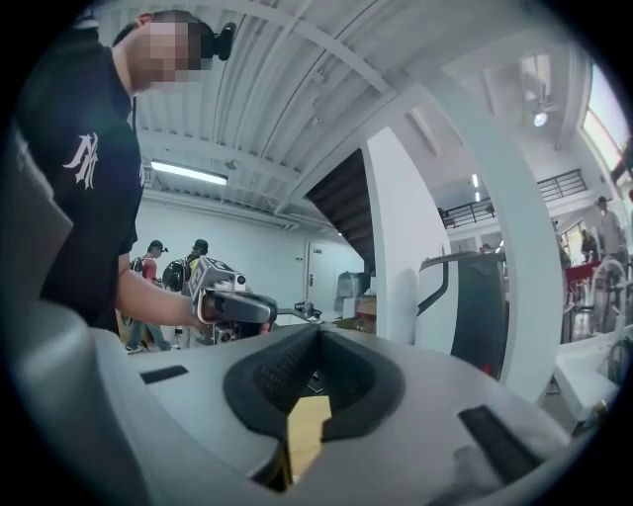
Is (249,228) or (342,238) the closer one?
(249,228)

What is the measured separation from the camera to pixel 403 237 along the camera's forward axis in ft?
4.205

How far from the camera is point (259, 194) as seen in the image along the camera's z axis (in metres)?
2.736

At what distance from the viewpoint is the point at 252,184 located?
2.388 meters

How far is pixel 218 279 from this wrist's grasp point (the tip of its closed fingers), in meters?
0.215

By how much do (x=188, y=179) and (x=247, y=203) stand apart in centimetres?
129.4

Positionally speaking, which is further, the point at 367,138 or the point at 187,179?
the point at 187,179

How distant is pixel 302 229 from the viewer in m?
3.990

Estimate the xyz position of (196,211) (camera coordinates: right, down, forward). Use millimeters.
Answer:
(-2636, -850, 2667)

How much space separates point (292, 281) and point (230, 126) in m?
3.181

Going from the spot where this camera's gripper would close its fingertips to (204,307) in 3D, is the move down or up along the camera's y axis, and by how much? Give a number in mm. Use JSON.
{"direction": "down", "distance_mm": 42}

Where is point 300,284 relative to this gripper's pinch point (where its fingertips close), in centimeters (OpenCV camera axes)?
(-43.6, 77.5, 356.7)

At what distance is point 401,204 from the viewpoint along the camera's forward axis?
1.416m

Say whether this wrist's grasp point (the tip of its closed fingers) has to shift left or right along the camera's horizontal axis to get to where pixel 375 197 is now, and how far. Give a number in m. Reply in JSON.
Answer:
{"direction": "right", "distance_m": 0.493}

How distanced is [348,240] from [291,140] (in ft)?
6.697

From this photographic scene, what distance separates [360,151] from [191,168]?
220.5 cm

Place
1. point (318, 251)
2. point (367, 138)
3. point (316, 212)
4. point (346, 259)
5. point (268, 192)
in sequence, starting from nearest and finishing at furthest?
point (367, 138), point (268, 192), point (316, 212), point (318, 251), point (346, 259)

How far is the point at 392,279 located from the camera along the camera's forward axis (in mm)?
1053

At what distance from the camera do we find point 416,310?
4.053 feet

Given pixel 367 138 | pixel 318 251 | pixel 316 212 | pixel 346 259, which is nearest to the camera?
pixel 367 138

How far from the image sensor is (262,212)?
3.175 metres

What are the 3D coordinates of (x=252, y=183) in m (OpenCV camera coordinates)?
(-1.144, -1.192, 2.375)

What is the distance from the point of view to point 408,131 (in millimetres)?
3310

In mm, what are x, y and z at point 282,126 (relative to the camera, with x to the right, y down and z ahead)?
(-401, -1406, 1382)

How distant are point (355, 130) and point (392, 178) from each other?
24.55 inches

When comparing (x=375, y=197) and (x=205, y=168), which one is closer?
(x=375, y=197)

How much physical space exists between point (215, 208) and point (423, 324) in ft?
12.104
